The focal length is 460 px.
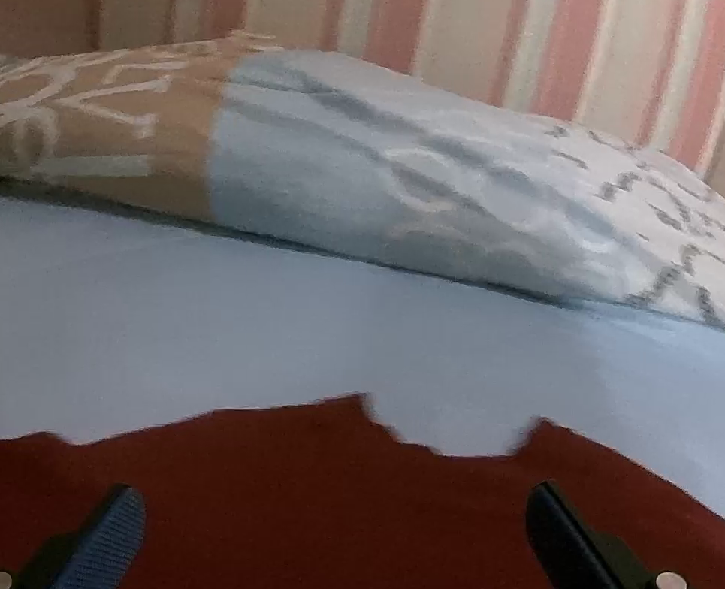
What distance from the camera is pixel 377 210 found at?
47.5 centimetres

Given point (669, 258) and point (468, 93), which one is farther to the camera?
point (468, 93)

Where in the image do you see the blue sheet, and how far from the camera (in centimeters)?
[179,326], 35.6 centimeters

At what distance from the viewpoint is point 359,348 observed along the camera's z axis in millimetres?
377

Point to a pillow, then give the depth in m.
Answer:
(406,192), 0.476 m

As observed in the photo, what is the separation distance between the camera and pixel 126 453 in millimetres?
240

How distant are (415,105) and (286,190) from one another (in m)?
0.230

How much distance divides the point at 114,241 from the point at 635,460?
0.548m

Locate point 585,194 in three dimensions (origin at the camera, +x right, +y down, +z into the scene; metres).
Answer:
(0.279, -0.132, 0.528)

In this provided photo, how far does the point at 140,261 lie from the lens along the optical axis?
42.7cm

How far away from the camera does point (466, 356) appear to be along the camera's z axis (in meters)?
0.395

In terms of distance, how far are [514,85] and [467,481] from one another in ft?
4.301

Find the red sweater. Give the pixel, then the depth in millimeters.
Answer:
[330, 538], 218 millimeters

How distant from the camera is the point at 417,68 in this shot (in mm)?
1267

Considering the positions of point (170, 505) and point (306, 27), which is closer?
point (170, 505)

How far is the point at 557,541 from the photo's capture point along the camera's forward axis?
0.289ft

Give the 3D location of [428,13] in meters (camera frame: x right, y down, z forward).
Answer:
(0.203, -0.829, 1.176)

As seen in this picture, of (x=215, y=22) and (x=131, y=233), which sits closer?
(x=131, y=233)

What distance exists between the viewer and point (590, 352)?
0.440m

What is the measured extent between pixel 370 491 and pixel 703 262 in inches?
22.44
